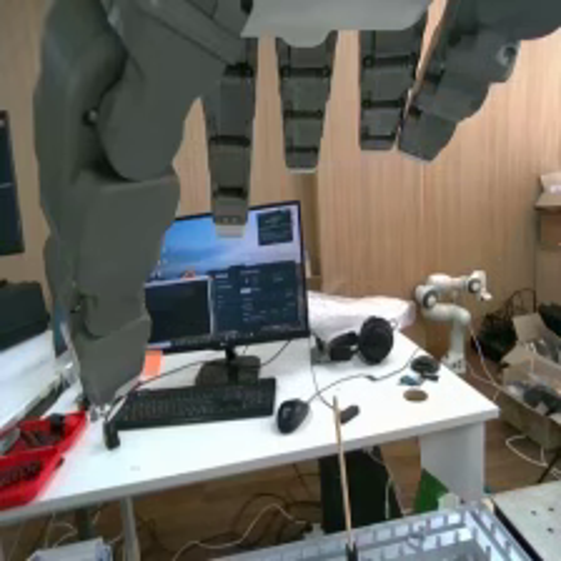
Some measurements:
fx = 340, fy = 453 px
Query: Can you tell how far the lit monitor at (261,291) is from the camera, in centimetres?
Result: Depth: 107.8 centimetres.
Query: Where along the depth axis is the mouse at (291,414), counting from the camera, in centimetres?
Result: 81.1 centimetres or so.
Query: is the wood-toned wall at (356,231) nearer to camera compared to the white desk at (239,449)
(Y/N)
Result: N
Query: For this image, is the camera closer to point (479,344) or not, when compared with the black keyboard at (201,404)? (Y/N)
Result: N
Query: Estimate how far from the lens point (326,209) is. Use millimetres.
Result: It's about 2618 millimetres away.
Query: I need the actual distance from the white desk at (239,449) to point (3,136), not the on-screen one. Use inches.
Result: I get 39.8 inches.
